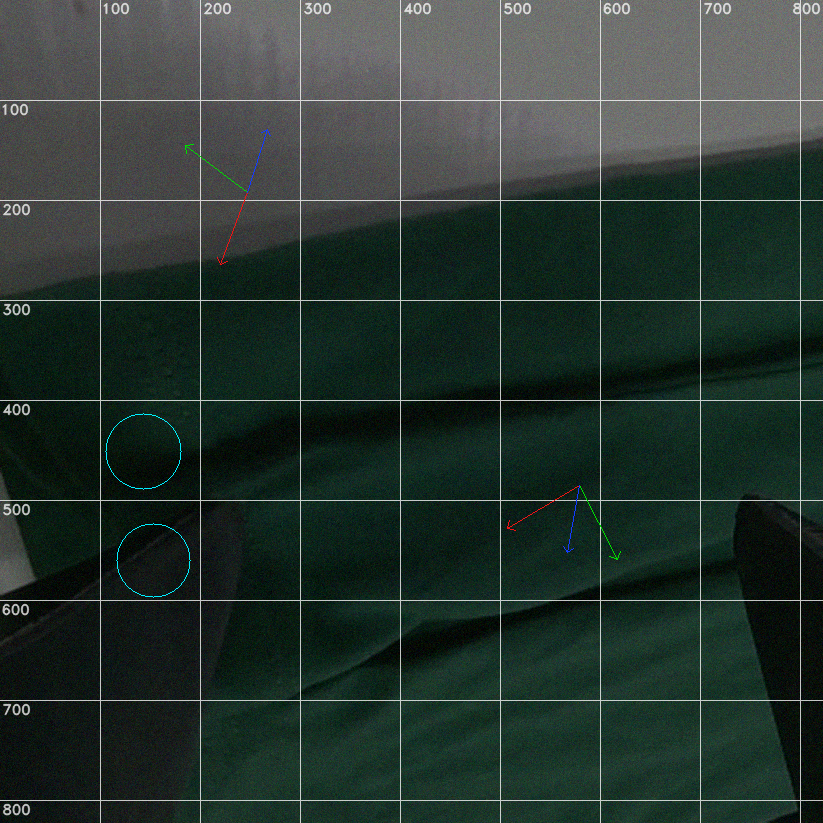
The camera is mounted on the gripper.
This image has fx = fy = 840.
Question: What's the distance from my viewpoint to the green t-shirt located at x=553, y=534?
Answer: 17 cm

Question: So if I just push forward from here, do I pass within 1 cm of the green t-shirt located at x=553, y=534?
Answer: No

